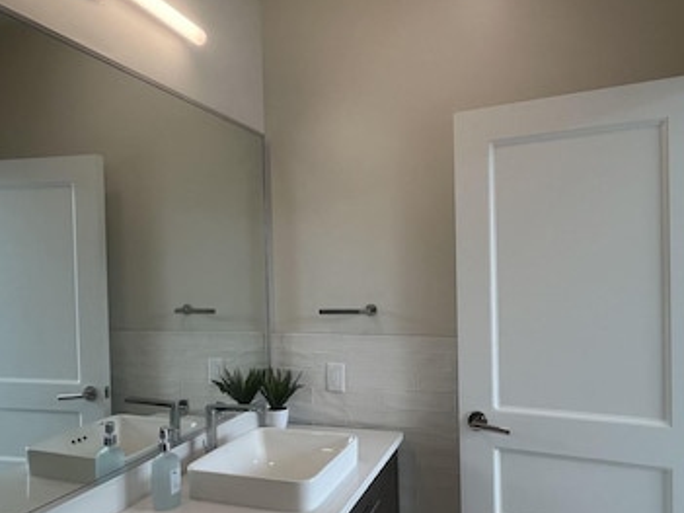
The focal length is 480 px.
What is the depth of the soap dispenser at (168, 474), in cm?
126.9
